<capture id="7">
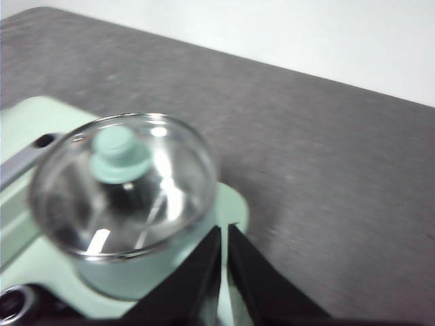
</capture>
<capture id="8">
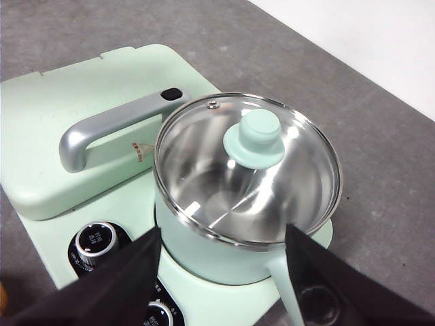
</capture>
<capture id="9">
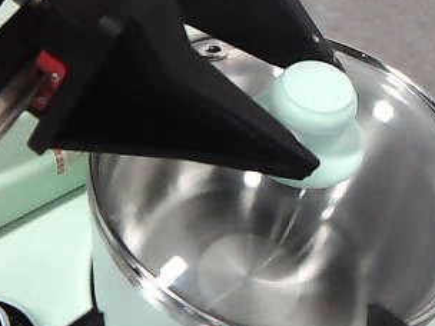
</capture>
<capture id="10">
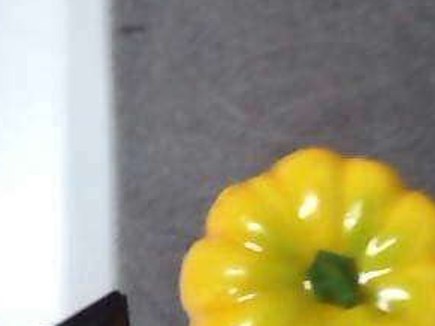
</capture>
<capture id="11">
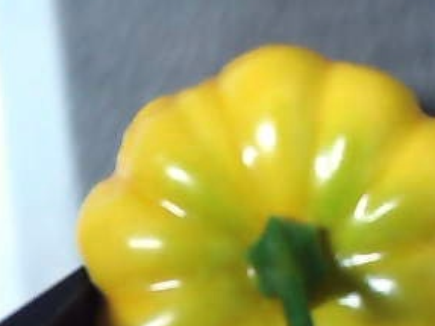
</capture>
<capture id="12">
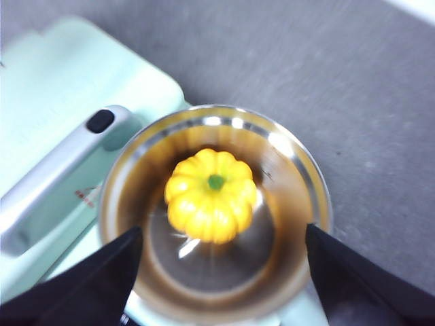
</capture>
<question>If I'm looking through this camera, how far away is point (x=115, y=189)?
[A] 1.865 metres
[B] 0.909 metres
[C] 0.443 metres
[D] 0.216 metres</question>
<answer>D</answer>
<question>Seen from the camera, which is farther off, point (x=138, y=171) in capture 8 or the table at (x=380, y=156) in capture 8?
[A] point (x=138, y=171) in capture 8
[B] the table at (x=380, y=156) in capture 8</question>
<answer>B</answer>
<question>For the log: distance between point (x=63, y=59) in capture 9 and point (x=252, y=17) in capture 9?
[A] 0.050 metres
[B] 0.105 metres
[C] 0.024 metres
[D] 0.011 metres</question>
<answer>B</answer>
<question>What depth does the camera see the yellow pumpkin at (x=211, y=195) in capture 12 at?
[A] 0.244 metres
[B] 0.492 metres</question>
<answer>A</answer>
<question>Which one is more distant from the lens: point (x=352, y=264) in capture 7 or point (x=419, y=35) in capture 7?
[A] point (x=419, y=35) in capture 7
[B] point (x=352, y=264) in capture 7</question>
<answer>A</answer>
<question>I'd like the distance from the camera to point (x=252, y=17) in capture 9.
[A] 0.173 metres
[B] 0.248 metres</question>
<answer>B</answer>
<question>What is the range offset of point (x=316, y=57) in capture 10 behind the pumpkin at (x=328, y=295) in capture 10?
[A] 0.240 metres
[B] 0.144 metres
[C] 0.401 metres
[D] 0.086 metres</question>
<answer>D</answer>
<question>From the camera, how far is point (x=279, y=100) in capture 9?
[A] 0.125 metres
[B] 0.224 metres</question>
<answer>B</answer>
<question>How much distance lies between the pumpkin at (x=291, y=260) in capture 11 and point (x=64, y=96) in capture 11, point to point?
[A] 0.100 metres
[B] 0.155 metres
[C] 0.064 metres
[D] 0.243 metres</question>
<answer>A</answer>
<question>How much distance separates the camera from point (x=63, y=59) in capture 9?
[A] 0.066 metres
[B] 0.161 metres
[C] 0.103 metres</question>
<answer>B</answer>
